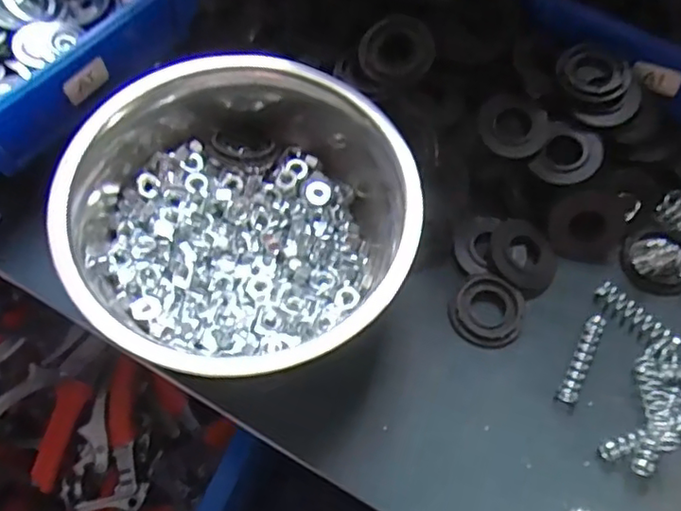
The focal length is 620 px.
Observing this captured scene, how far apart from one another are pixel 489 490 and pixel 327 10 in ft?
0.96

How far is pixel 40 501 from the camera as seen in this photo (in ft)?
2.43

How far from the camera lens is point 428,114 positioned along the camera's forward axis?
350mm

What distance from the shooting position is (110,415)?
701 millimetres

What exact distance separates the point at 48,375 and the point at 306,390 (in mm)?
463

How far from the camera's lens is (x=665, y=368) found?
13.76 inches

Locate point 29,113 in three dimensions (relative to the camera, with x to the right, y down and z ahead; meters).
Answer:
(-0.168, -0.077, 0.337)

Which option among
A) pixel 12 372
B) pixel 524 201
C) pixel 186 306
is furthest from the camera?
pixel 12 372

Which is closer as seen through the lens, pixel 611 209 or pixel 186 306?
pixel 186 306

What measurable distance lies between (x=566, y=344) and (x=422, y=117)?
0.508 feet

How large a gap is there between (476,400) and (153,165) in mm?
227

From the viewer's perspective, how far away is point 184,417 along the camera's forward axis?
740mm

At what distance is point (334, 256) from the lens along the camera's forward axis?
357mm

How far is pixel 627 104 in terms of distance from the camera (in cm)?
37.8

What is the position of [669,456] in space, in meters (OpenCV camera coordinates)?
(0.176, 0.108, 0.335)

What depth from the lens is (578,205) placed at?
37.5 cm

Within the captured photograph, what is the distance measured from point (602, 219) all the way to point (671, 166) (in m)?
0.06

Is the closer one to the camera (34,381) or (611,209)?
(611,209)

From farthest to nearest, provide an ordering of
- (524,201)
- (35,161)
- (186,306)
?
(524,201), (35,161), (186,306)

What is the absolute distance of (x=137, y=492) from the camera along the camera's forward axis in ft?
2.21

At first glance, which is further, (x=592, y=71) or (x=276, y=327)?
(x=592, y=71)

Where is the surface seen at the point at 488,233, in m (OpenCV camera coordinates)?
(0.090, -0.014, 0.380)

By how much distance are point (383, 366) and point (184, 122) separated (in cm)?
18.7
